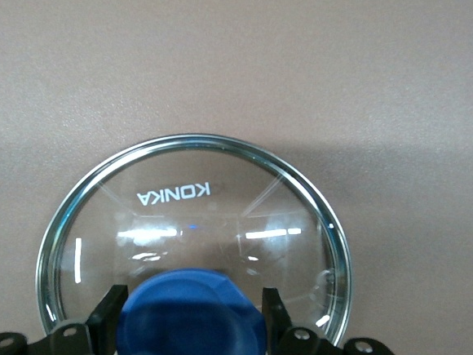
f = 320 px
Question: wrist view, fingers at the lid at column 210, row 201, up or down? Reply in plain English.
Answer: Per the wrist feed, pointing the jaws at the lid at column 210, row 201 needs a move up.

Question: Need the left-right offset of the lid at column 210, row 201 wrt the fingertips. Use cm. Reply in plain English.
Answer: The left-right offset of the lid at column 210, row 201 with respect to the end effector is 0.8 cm to the right.

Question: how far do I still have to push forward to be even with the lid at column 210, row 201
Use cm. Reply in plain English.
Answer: To be level with the lid at column 210, row 201, the gripper must still advance 1.7 cm.

